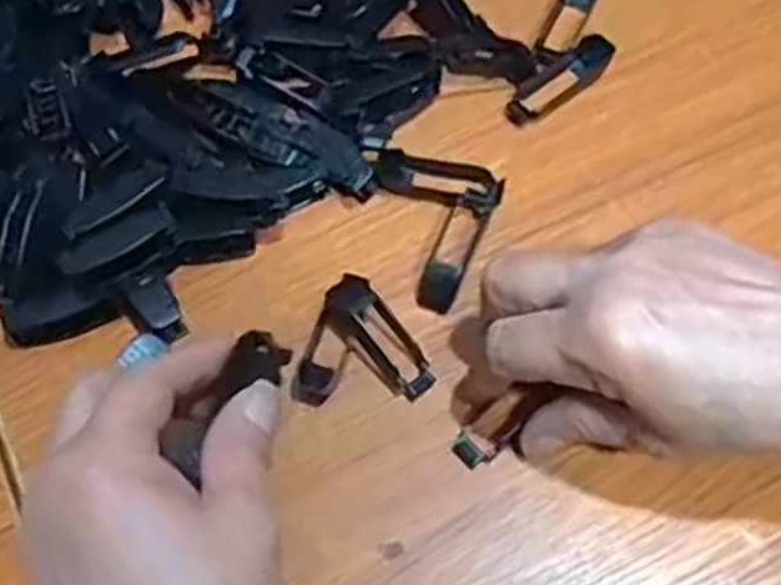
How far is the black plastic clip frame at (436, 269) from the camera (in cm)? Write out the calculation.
Edge pixels: (439, 159), (439, 315)
Actual span ≈ 6.8 cm
Apparent span = 315 − 159 = 156 px
Focal length ≈ 920 px
Distance = focal length × actual span / apparent span = 920 × 6.8 / 156 = 40.1 cm
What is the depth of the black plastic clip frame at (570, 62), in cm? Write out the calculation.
Edge pixels: (508, 120), (611, 42)
Actual span ≈ 6.0 cm
Apparent span = √((611 − 508)² + (120 − 42)²) = 129 px
Distance = focal length × actual span / apparent span = 920 × 6.0 / 129 = 42.8 cm
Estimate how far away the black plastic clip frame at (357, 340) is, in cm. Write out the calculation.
Edge pixels: (292, 380), (436, 380)
Actual span ≈ 5.9 cm
Apparent span = 436 − 292 = 144 px
Distance = focal length × actual span / apparent span = 920 × 5.9 / 144 = 37.7 cm
